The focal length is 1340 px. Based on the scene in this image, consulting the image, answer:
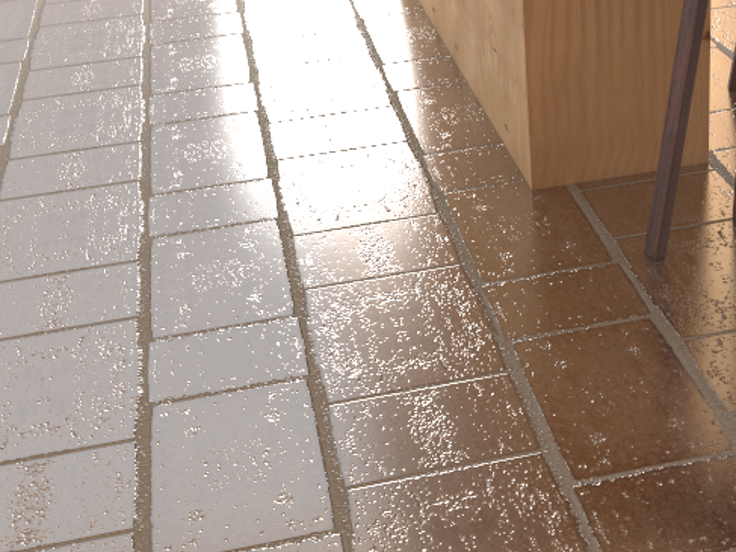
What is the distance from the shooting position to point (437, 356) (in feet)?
10.2

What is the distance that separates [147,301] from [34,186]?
880mm

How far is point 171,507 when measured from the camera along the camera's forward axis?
9.01 ft

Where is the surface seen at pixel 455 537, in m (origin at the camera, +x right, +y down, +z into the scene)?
(0.17, 0.49, 2.56)

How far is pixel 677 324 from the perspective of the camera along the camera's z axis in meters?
3.11

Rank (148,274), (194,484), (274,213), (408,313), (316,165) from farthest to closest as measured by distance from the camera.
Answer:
(316,165)
(274,213)
(148,274)
(408,313)
(194,484)

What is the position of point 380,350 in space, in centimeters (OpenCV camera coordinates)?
(3, 17, 316)

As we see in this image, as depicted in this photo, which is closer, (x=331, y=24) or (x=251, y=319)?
(x=251, y=319)

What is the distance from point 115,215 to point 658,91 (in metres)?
1.59

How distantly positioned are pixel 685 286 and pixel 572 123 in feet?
2.24

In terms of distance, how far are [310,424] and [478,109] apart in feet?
5.65

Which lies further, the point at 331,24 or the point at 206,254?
the point at 331,24

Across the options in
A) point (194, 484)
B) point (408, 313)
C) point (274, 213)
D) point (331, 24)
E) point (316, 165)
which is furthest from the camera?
point (331, 24)

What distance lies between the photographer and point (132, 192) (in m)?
4.05

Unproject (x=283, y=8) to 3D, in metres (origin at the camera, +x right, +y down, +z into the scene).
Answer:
(-0.34, -1.09, 5.45)

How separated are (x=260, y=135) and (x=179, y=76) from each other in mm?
685

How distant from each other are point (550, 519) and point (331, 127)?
205 centimetres

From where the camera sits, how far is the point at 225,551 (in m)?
2.61

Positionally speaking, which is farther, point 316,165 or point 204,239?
point 316,165

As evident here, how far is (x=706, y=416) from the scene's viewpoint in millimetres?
2793

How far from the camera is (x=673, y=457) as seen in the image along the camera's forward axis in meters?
2.69

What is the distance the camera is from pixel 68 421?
3049 mm

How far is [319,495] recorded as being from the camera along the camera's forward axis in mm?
2724
